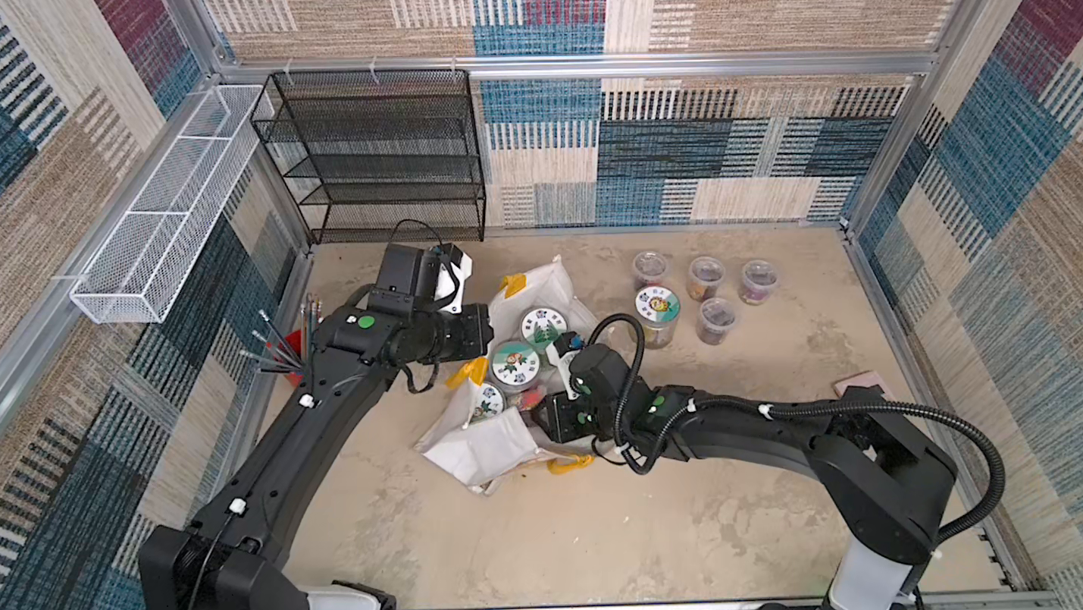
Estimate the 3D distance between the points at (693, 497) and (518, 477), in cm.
27.0
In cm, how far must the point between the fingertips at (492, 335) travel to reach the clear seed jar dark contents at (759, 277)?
54.8
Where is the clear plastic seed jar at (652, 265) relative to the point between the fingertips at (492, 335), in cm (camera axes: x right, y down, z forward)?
27.1, -10.9, 30.0
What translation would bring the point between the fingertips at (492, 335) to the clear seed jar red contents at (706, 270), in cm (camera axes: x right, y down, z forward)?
37.1, -9.9, 28.5
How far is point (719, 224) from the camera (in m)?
1.277
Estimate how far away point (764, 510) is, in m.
0.861
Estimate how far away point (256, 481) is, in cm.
43.7
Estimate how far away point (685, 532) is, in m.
0.844
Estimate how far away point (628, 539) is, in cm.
84.3
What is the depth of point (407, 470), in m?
0.907
